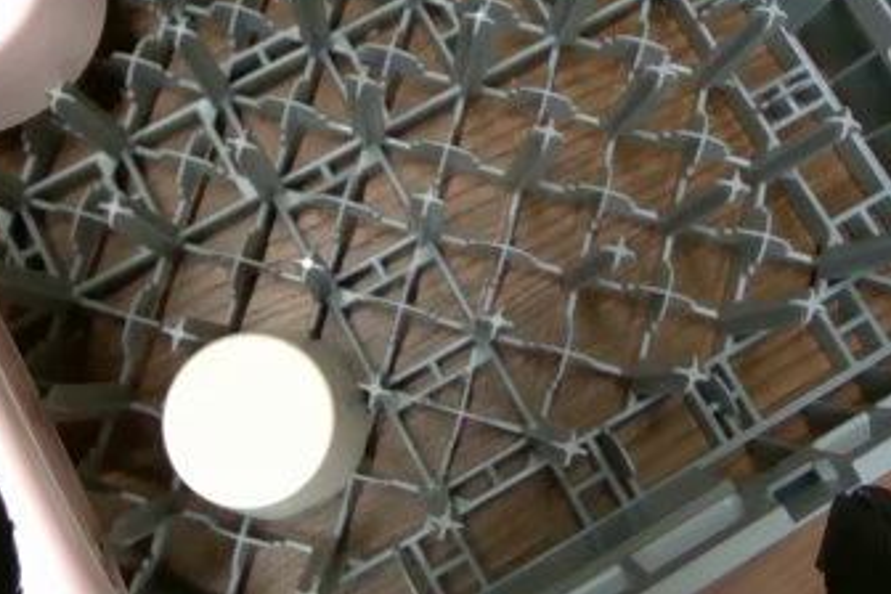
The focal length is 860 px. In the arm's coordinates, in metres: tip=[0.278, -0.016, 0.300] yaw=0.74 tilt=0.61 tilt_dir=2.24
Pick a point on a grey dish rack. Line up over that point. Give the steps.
Grey dish rack: pixel (582, 115)
Where the gripper would land: (391, 416)
Offset right in the picture ≈ 0.088 m
Offset up in the picture ≈ 0.139 m
Picture right, in the arm's axes = (cos(yaw), sin(yaw)) = (cos(0.74), sin(0.74)) = (0.738, 0.674)
Picture up, in the arm's axes = (-sin(yaw), cos(yaw)) = (-0.674, 0.738)
Move = offset right * picture right + offset up * picture up = 0.088 * (0.738, 0.674) + 0.139 * (-0.674, 0.738) = (-0.029, 0.162) m
Goal = tip + move = (0.278, -0.016) + (-0.029, 0.162) = (0.249, 0.146) m
Length of the move = sqrt((-0.029)^2 + 0.162^2) = 0.165 m
Lined up to begin with (within 0.02 m)? 0.165 >= 0.02, so no
